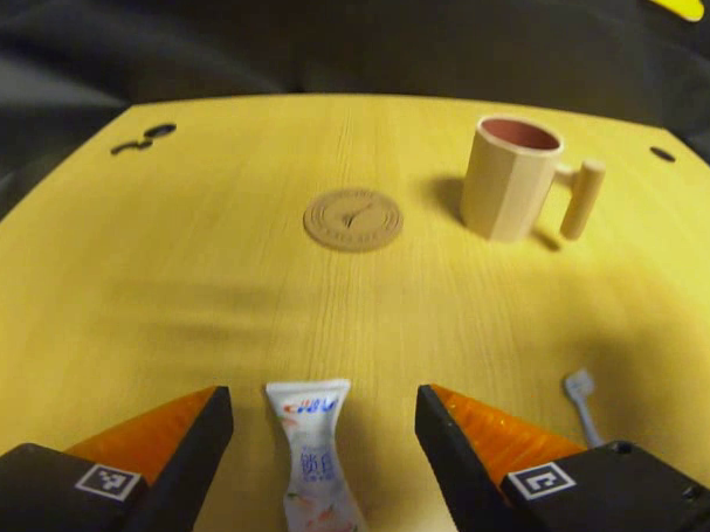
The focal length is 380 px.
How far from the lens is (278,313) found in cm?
27.6

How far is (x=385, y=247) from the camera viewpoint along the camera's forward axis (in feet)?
1.090

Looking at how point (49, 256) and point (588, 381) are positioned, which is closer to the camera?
point (588, 381)

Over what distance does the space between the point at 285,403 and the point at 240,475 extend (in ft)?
0.203

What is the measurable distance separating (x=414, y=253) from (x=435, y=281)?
0.038m

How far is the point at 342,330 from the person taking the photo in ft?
0.880

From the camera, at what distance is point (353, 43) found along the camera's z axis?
19.03 inches

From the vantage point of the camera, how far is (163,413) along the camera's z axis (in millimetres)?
116

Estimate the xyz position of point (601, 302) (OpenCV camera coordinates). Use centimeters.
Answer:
(22.3, 4.3, 28.5)

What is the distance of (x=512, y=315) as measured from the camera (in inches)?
10.98

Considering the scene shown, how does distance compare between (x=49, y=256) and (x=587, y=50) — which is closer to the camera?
(x=49, y=256)

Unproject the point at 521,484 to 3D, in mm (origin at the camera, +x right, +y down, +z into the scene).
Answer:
(42, 63, 72)

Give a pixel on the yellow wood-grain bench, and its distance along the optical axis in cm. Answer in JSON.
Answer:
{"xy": [162, 290], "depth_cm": 28.5}

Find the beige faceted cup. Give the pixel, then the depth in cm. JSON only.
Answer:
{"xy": [508, 179], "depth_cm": 29.0}

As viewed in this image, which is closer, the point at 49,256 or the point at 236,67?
the point at 49,256

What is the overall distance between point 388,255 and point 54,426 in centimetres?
31.7

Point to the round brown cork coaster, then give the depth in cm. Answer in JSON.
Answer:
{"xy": [355, 219], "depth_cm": 35.4}

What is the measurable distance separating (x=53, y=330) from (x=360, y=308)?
0.866 feet

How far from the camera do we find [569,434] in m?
0.203

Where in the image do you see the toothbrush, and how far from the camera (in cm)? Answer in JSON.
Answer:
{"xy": [578, 393], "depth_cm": 22.2}

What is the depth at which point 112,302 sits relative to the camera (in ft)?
0.885

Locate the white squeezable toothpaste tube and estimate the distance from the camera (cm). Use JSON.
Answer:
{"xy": [316, 489], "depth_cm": 15.9}
